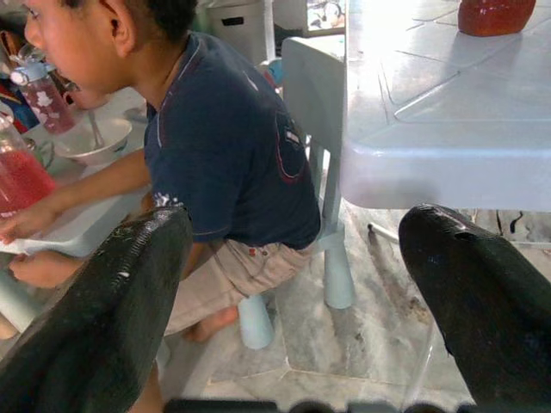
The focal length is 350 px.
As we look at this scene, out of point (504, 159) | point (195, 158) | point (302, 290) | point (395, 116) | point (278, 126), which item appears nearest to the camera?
point (504, 159)

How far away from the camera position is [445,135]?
0.641 ft

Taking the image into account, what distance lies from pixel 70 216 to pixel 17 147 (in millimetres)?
145

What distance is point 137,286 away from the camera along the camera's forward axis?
0.210 ft

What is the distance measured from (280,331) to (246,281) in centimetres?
36.2

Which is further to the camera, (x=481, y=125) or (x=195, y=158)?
(x=195, y=158)

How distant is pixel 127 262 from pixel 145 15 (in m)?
0.443

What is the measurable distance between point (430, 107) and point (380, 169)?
0.067 metres

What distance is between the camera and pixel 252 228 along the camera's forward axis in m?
0.592

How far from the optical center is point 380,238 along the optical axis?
3.775 feet

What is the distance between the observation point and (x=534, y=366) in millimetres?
56

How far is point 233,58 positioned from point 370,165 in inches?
15.45

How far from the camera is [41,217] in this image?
2.061 feet

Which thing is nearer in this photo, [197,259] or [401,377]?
[197,259]

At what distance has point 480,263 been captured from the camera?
0.220 feet

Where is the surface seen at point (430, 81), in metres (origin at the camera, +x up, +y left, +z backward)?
(0.094, -0.114, -0.264)

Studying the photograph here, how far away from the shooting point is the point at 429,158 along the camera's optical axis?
0.186 m

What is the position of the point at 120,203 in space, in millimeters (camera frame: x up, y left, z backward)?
(5, 314, -691)

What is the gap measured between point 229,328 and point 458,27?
35.18 inches

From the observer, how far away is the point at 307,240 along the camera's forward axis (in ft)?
2.283

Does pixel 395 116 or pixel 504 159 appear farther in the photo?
pixel 395 116

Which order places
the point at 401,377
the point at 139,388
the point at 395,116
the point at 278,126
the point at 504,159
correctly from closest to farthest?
1. the point at 139,388
2. the point at 504,159
3. the point at 395,116
4. the point at 278,126
5. the point at 401,377

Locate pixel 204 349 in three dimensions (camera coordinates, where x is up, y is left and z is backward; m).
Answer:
(-0.399, 0.206, -0.968)
